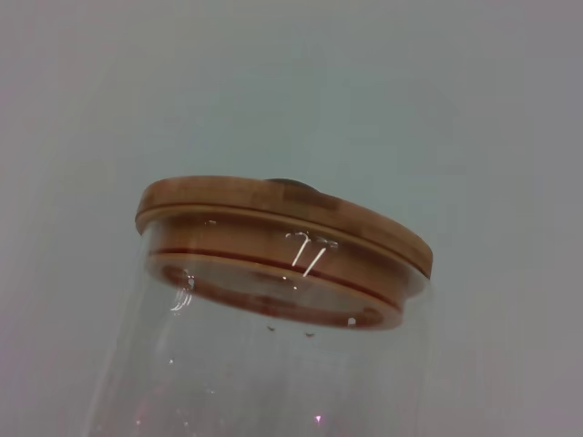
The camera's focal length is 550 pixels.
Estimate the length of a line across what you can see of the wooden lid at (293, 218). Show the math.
True size ≈ 13.5 cm
Endpoints: (142, 196), (421, 238)
Size in pixels = √((421 - 142)² + (238 - 196)²) = 282 px
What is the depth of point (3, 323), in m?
0.374
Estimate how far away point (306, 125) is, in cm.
45.9
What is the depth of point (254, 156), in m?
0.439
